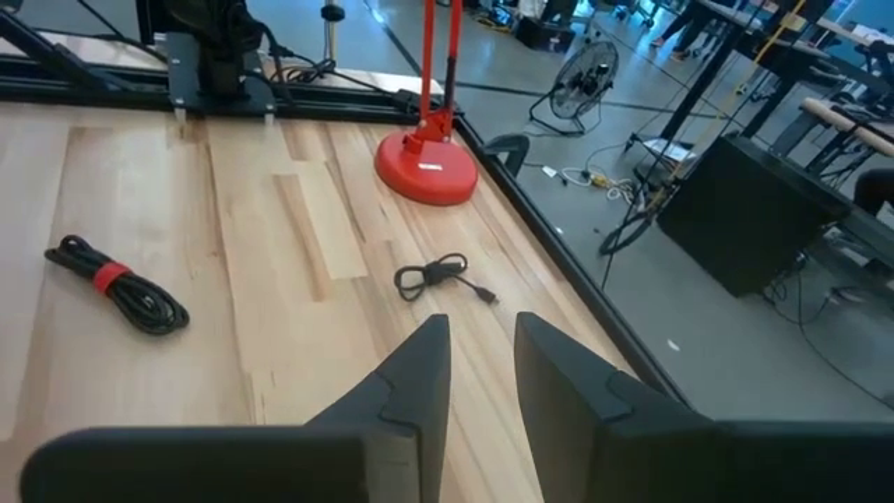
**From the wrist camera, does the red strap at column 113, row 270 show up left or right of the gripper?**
left

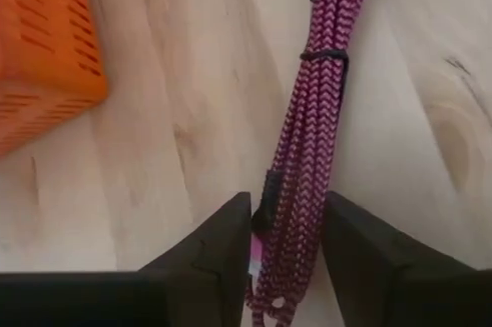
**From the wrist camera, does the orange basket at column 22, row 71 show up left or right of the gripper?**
left

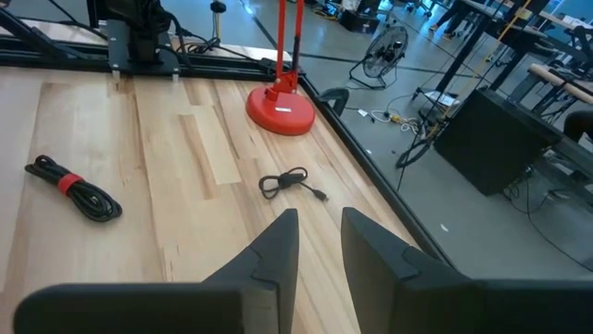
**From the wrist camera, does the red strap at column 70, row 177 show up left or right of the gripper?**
left

